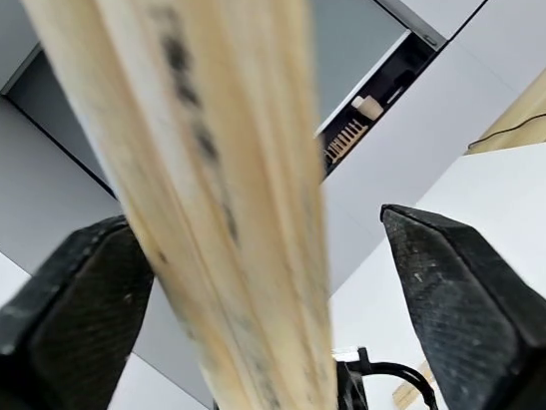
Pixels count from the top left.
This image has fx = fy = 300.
1. Judge whether the surface at x=304, y=365 lies more than 0.07 m away from the camera. True or false?
True
2. Along the viewing direction, how far away is the surface at x=244, y=259? In m, please. Leave out the unit.
0.066
3. I'd like to know the distance between the surface at x=244, y=259 and the surface at x=413, y=246. In m, please. Leave out the unit.
0.046
4. How far is the surface at x=304, y=365 away from the surface at x=169, y=272? In m, please. Leave out the unit.
0.045
5. Estimate depth: the surface at x=541, y=94. In m, please. Leave out the unit.
0.768
6. what depth is the surface at x=169, y=272 at
In m, please. Leave out the unit.
0.074
7. please estimate depth for the surface at x=250, y=406
In m, please. Leave out the unit.
0.094
